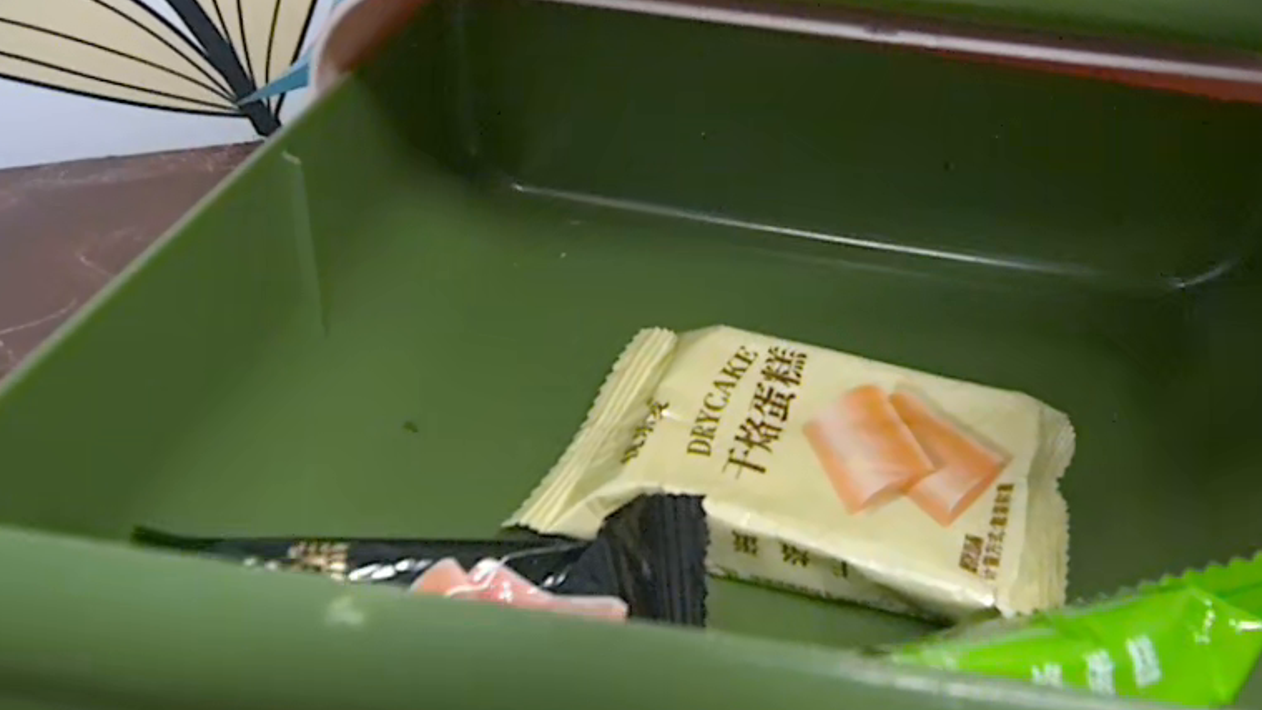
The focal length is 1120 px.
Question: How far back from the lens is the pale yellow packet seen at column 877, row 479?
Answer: I'd say 18.2 cm.

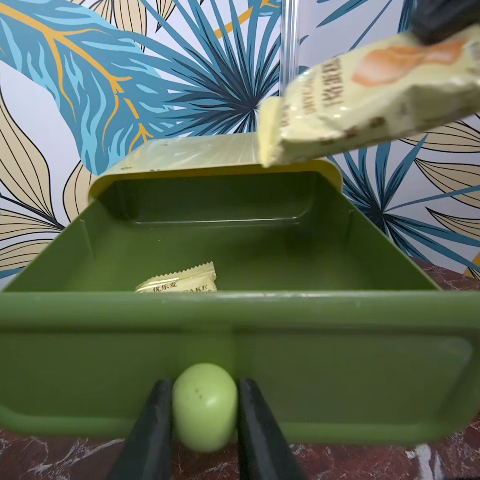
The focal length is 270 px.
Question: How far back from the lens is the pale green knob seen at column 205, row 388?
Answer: I'd say 8.3 cm.

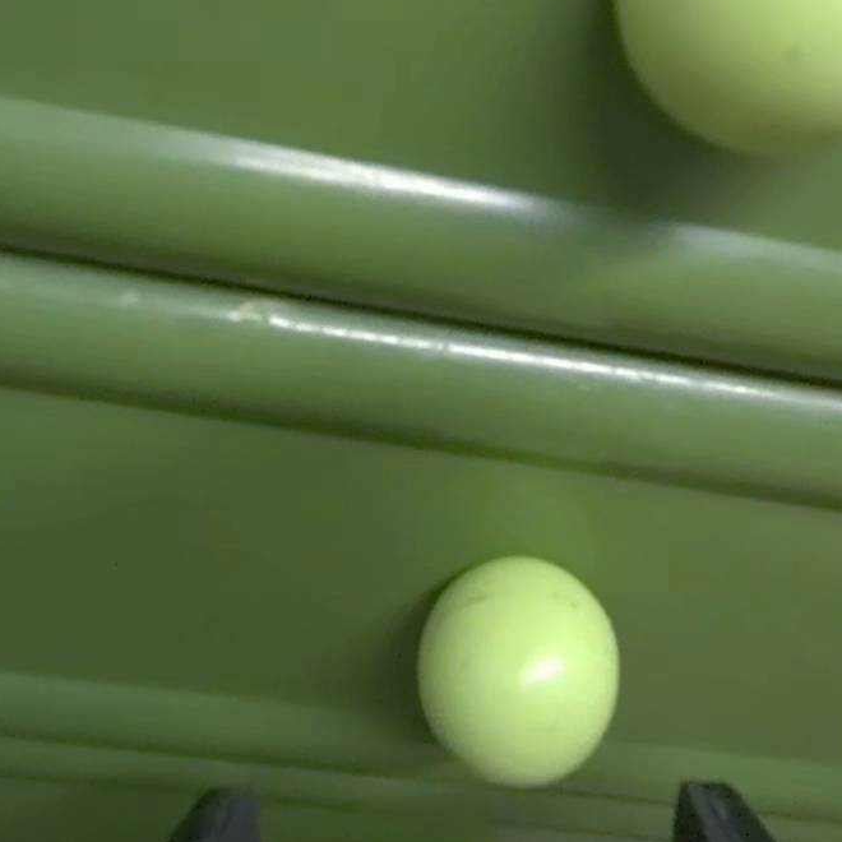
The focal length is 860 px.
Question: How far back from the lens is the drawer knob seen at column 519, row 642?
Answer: I'd say 9.2 cm.

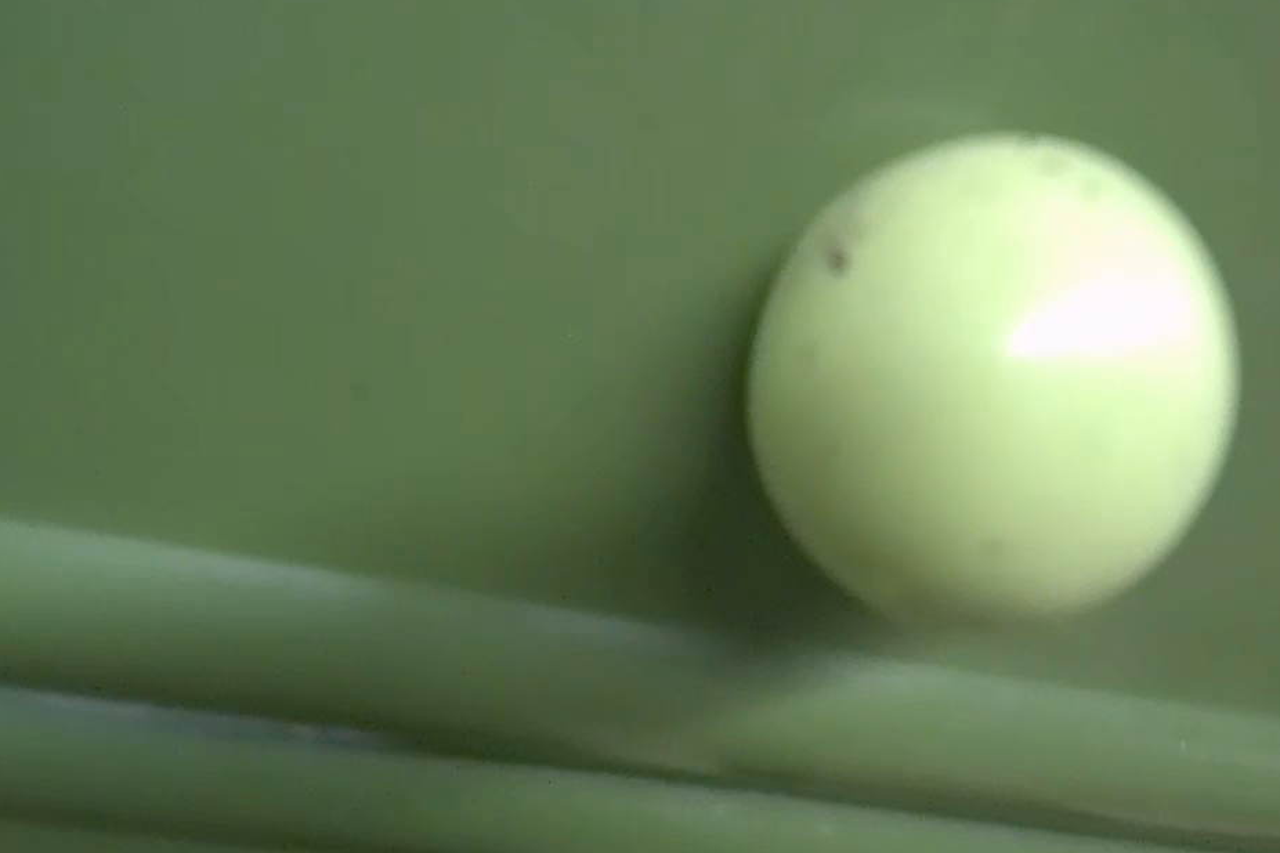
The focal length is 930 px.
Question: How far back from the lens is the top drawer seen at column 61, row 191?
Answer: I'd say 5.7 cm.

